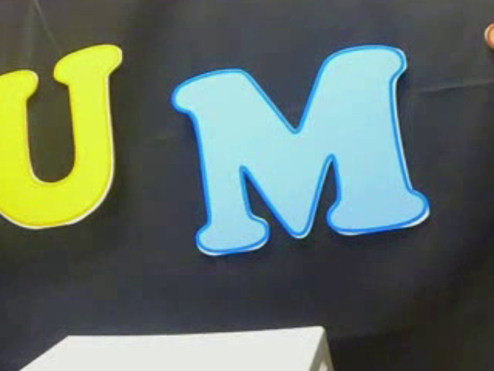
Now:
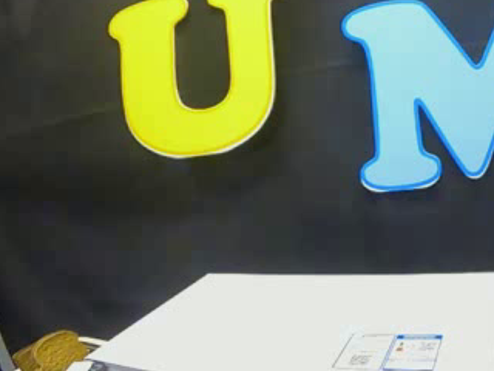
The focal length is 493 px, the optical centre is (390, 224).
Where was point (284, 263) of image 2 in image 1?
[137, 323]
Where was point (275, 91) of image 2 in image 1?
[114, 165]
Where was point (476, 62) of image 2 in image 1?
[294, 127]
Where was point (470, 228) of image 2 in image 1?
[301, 283]
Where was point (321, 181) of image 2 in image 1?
[163, 247]
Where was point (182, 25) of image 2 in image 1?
[33, 100]
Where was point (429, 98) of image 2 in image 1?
[253, 164]
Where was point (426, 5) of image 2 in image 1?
[249, 73]
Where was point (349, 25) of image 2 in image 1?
[178, 97]
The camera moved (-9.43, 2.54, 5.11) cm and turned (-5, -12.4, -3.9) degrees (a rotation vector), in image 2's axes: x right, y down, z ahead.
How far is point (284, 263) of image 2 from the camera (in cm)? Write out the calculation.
Same point in image 1: (137, 323)
Lens distortion: too large to triangulate
Depth ≈ 74.4 cm
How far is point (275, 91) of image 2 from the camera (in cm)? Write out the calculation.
Same point in image 1: (114, 165)
Lens distortion: too large to triangulate
Depth ≈ 68.1 cm
